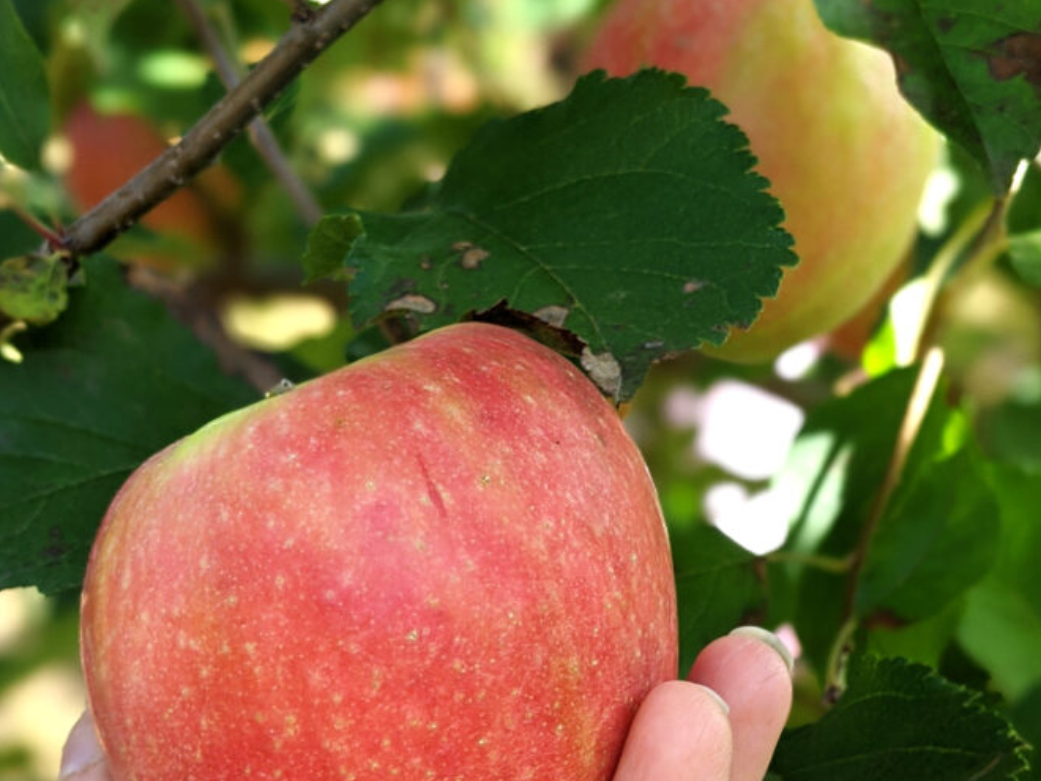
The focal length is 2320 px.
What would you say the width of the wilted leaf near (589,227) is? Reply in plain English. Best guess: 4.5 cm.
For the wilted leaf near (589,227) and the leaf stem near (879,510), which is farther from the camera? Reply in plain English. The more distant is the leaf stem.
